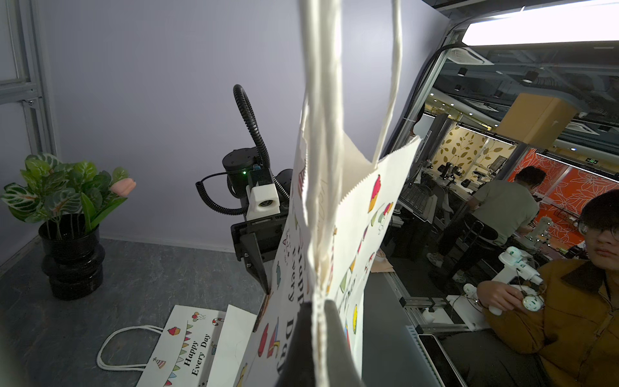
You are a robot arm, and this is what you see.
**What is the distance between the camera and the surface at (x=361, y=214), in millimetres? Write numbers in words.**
One hundred twenty-nine millimetres

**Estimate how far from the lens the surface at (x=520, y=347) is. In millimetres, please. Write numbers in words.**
Seven hundred ninety-eight millimetres

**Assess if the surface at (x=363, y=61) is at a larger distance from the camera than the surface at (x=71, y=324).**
Yep

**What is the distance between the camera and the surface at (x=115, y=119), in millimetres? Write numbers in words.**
Five hundred eighty-eight millimetres

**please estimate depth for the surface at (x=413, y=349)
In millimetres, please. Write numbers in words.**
Seven hundred fifty millimetres

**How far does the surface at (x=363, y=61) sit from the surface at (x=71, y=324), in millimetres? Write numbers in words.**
Nine hundred eighty-two millimetres

